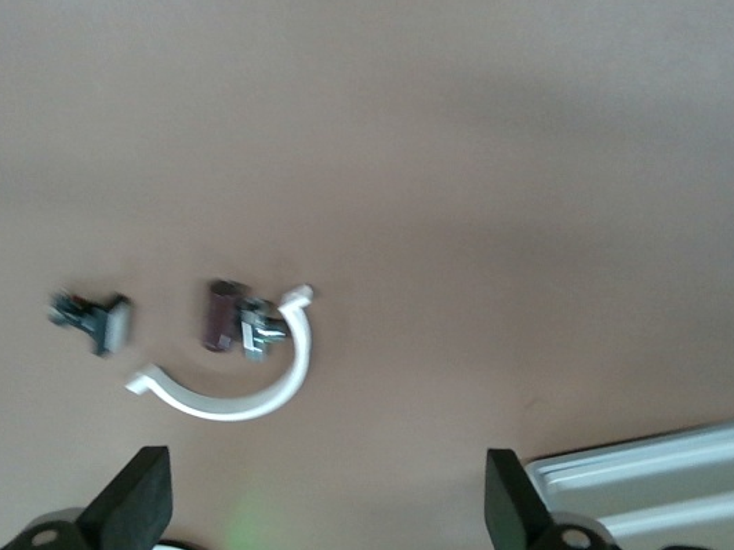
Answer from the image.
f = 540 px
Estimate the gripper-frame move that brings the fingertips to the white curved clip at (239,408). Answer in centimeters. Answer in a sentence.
It's 11.2 cm left, 10.1 cm down and 35.8 cm forward in the gripper's frame.
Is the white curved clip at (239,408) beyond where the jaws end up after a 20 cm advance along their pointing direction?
yes
